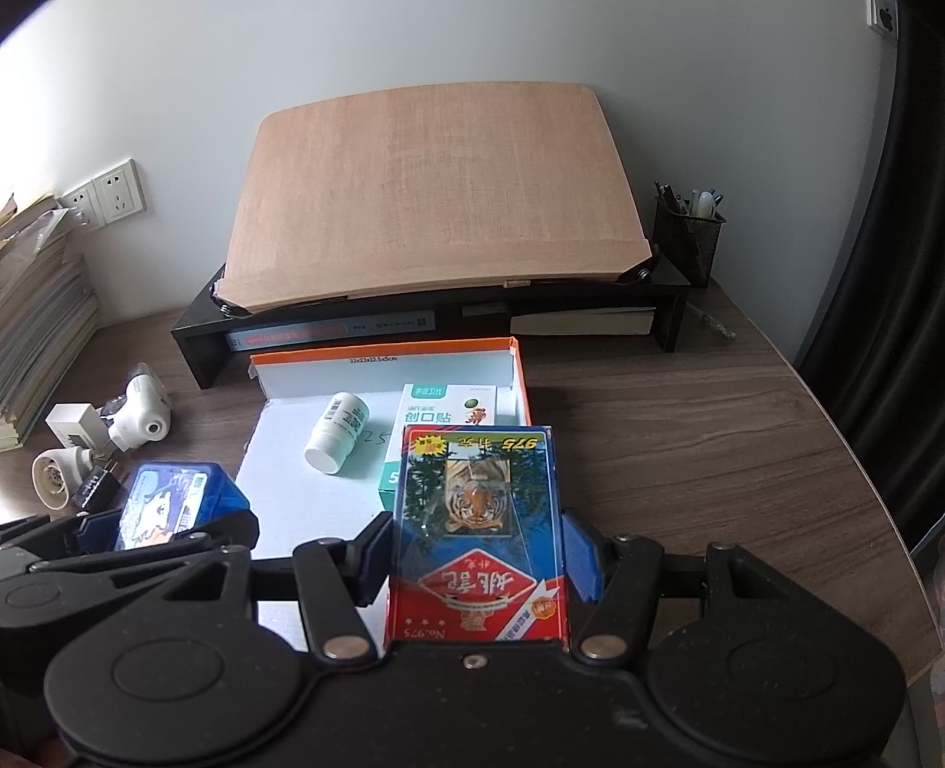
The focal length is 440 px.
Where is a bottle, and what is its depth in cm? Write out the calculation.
Location: (332, 438)
Edge pixels: (317, 421), (355, 443)
Size in pixels = sqrt((355 - 317)^2 + (443 - 421)^2) = 44 px
True size ≈ 3.2 cm
Distance = focal length * true size / size in pixels = 440 * 3.2 / 44 = 32.0 cm
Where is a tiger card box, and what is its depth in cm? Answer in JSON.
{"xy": [477, 569], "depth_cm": 12.3}
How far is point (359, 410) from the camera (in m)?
0.318
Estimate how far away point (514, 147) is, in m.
0.368
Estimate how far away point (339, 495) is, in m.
0.294
